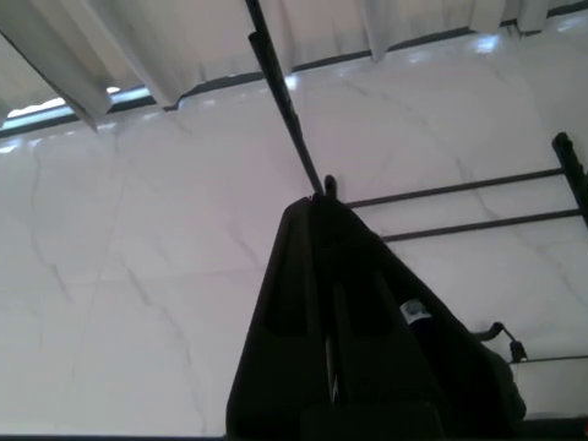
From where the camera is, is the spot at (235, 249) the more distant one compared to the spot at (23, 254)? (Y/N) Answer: N.
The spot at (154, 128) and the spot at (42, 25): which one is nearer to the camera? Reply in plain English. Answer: That's the spot at (42, 25).
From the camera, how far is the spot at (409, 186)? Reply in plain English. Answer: It's about 1.32 m away.
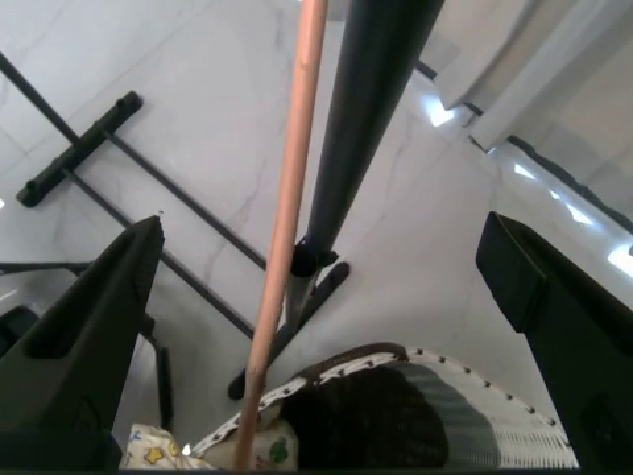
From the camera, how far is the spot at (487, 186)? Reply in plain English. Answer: It's about 1.16 m away.
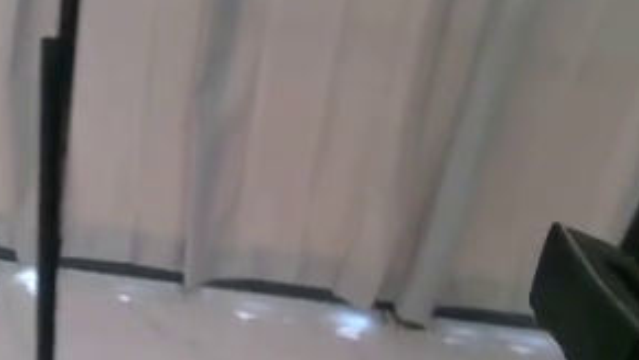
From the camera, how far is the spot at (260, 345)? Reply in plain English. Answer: It's about 1.57 m away.
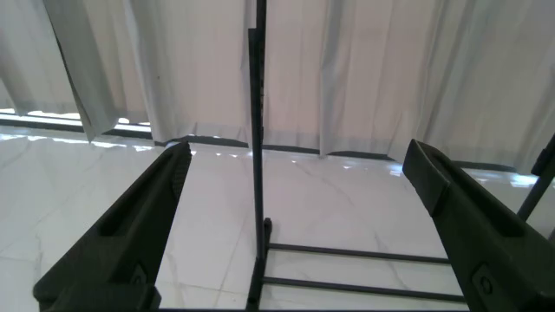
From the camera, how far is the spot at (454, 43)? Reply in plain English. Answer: It's about 1.20 m away.
